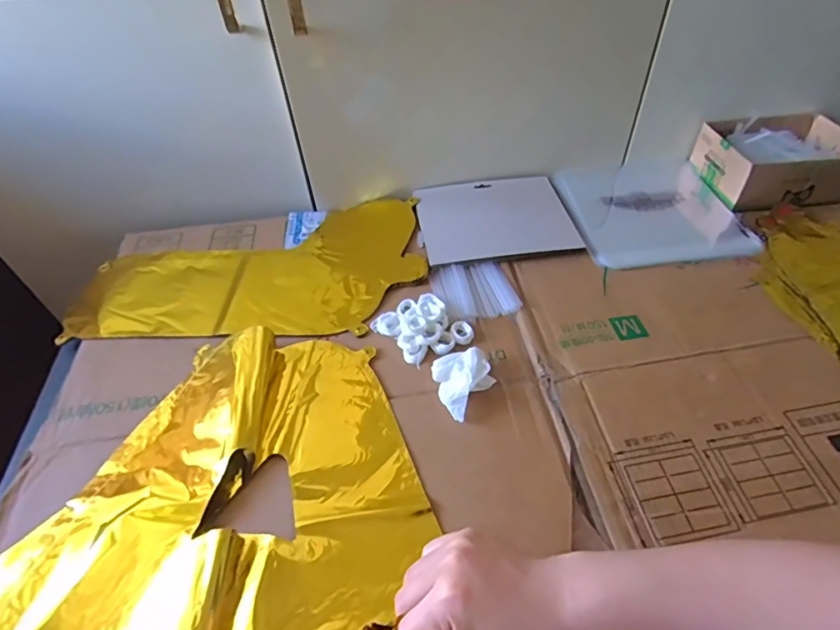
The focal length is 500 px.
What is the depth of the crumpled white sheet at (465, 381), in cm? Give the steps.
Opposite edges: (439, 357), (463, 422)
Real size ≈ 6.5 cm
Size in the image = √((463 - 439)² + (422 - 357)²) = 69 px
Depth = focal length · real size / size in the image = 500 · 6.5 / 69 = 47.1 cm
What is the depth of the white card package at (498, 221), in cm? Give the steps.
Opposite edges: (419, 227), (566, 211)
Real size ≈ 19.5 cm
Size in the image = √((566 - 419)² + (227 - 211)²) = 148 px
Depth = focal length · real size / size in the image = 500 · 19.5 / 148 = 65.9 cm
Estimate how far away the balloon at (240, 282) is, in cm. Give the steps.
Opposite edges: (55, 340), (426, 258)
Real size ≈ 45.9 cm
Size in the image = √((426 - 55)² + (340 - 258)²) = 380 px
Depth = focal length · real size / size in the image = 500 · 45.9 / 380 = 60.4 cm
